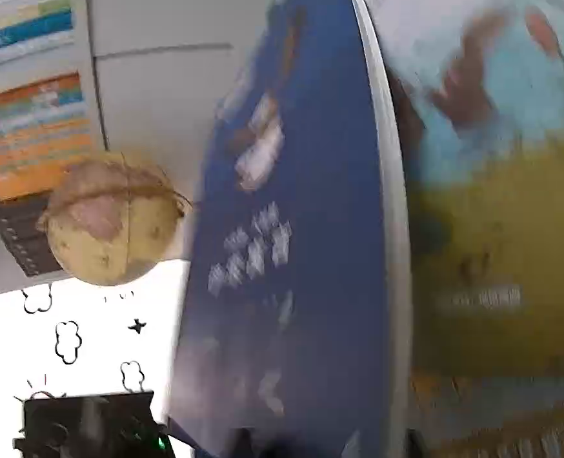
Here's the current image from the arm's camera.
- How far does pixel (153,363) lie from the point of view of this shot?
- about 65.8 in
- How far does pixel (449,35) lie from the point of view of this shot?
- about 3.8 in
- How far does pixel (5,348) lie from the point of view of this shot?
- about 58.5 in
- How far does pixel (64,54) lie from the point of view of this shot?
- about 16.6 in
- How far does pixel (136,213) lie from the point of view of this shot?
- about 18.5 in
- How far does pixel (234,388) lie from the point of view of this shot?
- about 5.5 in
